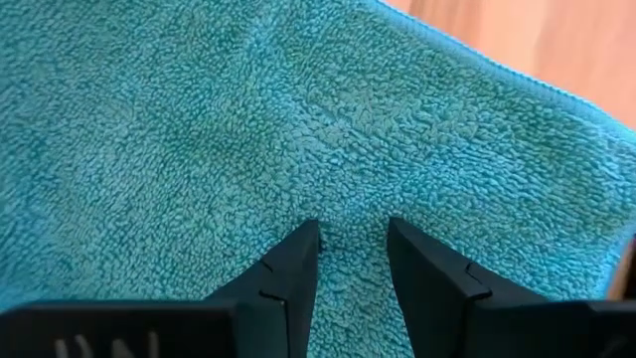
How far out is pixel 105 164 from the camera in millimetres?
114

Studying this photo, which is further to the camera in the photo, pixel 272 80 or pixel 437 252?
pixel 272 80

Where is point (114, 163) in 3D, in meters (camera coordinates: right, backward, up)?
(-0.073, -0.114, 0.007)

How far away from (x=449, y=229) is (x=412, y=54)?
0.200ft

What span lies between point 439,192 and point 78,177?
0.126m

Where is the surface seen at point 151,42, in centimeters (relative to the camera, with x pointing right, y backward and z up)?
(-6.1, -11.6, 5.1)

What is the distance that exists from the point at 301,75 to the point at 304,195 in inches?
1.67

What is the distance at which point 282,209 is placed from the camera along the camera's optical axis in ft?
0.358

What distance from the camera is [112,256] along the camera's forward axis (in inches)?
4.35

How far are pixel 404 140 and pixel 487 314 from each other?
6.7cm

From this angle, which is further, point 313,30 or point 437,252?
point 313,30

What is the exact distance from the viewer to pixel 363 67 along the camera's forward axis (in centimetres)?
11.2

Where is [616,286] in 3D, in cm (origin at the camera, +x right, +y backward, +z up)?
(9.6, -10.3, -3.4)

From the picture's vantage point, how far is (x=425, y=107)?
10.9 cm

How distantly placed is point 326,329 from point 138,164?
0.086m

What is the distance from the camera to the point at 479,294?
59 mm

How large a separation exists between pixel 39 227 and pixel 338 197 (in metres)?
0.106

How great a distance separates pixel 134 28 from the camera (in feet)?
0.379

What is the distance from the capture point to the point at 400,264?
3.56 inches

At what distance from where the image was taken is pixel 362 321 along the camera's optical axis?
4.16 inches
